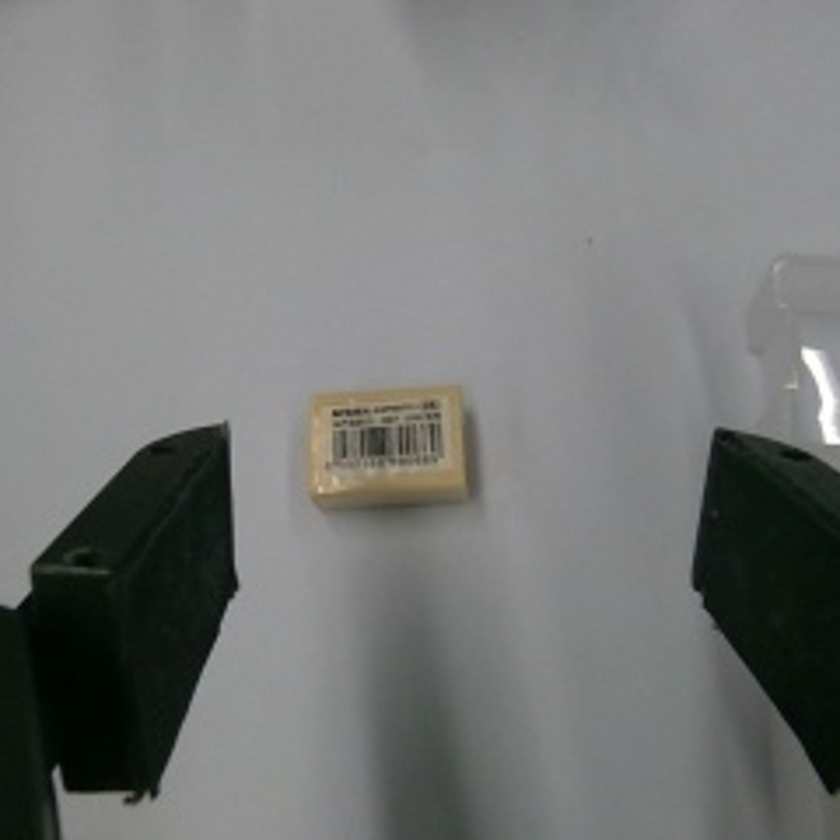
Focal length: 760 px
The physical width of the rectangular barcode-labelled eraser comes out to 3.2 cm.
